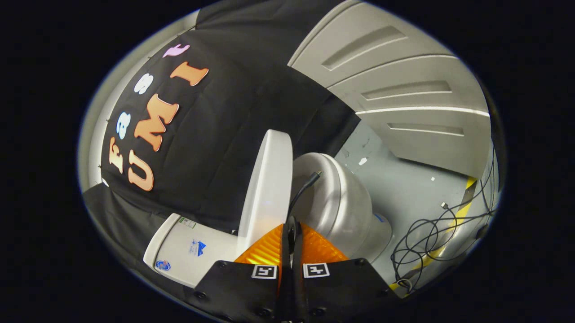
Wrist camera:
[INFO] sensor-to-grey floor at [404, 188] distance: 48.0 cm.
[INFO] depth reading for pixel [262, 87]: 88.8 cm.
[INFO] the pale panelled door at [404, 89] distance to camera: 18.3 cm.
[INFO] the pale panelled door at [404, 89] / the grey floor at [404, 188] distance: 47.1 cm.
